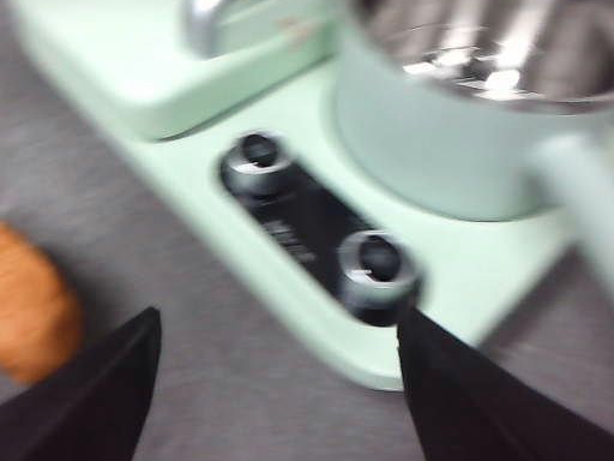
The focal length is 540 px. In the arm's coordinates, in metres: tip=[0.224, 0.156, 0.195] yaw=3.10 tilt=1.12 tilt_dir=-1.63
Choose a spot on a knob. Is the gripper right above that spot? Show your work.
Knob: pixel (259, 171)
Going straight down, the gripper lands: below the picture
Error right in the picture ≈ -0.008 m
Error up in the picture ≈ 0.138 m
Picture right, in the arm's axes = (cos(yaw), sin(yaw)) = (cos(3.10), sin(3.10)) = (-0.999, 0.042)
Picture up, in the arm's axes = (-sin(yaw), cos(yaw)) = (-0.042, -0.999)
Move = error right * picture right + error up * picture up = -0.008 * (-0.999, 0.042) + 0.138 * (-0.042, -0.999) = (0.002, -0.138) m
New position = tip + move = (0.224, 0.156) + (0.002, -0.138) = (0.226, 0.018) m
Distance to move = sqrt(0.002^2 + (-0.138)^2) = 0.138 m
Lined up (within 0.02 m)? 0.138 >= 0.02, so no
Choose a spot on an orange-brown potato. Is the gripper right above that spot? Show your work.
Orange-brown potato: pixel (2, 292)
Going straight down, the gripper lands: below the picture
Error right in the picture ≈ -0.130 m
Error up in the picture ≈ 0.083 m
Picture right, in the arm's axes = (cos(yaw), sin(yaw)) = (cos(3.10), sin(3.10)) = (-0.999, 0.042)
Picture up, in the arm's axes = (-sin(yaw), cos(yaw)) = (-0.042, -0.999)
Move = error right * picture right + error up * picture up = -0.130 * (-0.999, 0.042) + 0.083 * (-0.042, -0.999) = (0.126, -0.088) m
New position = tip + move = (0.224, 0.156) + (0.126, -0.088) = (0.350, 0.068) m
Distance to move = sqrt(0.126^2 + (-0.088)^2) = 0.154 m
Lined up (within 0.02 m)? 0.154 >= 0.02, so no
